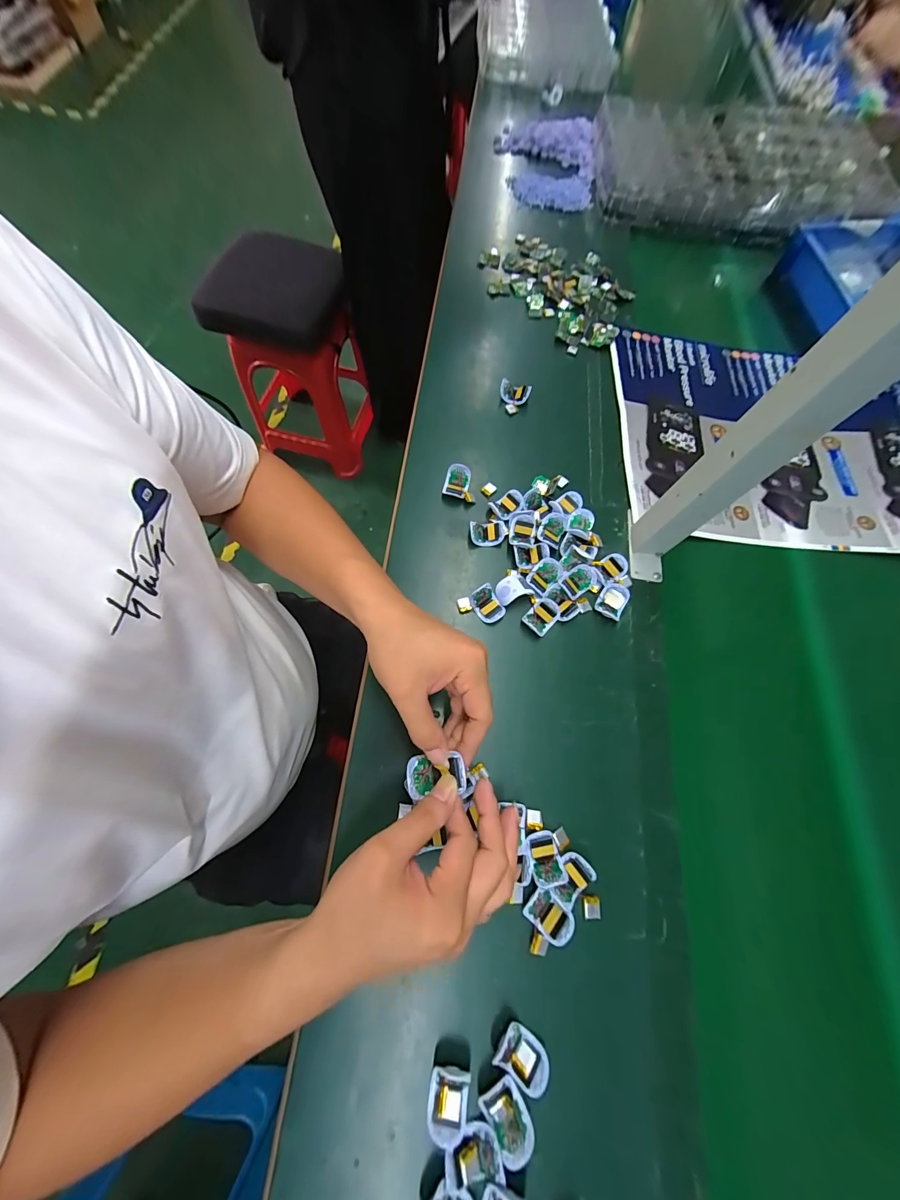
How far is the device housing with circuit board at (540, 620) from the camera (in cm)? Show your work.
Endpoints: (554, 602), (530, 631)
Actual span ≈ 4.4 cm
Span in pixels = √((554 − 530)² + (631 − 602)²) = 38 px
Focal length ≈ 380 px
Depth = focal length × actual span ÷ span in pixels = 380 × 4.4 ÷ 38 = 44.0 cm
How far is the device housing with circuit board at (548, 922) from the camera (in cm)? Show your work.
Endpoints: (530, 897), (571, 939)
Actual span ≈ 5.2 cm
Span in pixels = √((571 − 530)² + (939 − 897)²) = 59 px
Depth = focal length × actual span ÷ span in pixels = 380 × 5.2 ÷ 59 = 33.5 cm
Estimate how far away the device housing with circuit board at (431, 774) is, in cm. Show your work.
Endpoints: (404, 784), (472, 784)
Actual span ≈ 5.1 cm
Span in pixels = 472 − 404 = 68 px
Depth = focal length × actual span ÷ span in pixels = 380 × 5.1 ÷ 68 = 28.5 cm
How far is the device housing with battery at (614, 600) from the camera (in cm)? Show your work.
Endpoints: (620, 584), (604, 617)
Actual span ≈ 4.4 cm
Span in pixels = √((620 − 604)² + (617 − 584)²) = 37 px
Depth = focal length × actual span ÷ span in pixels = 380 × 4.4 ÷ 37 = 45.2 cm
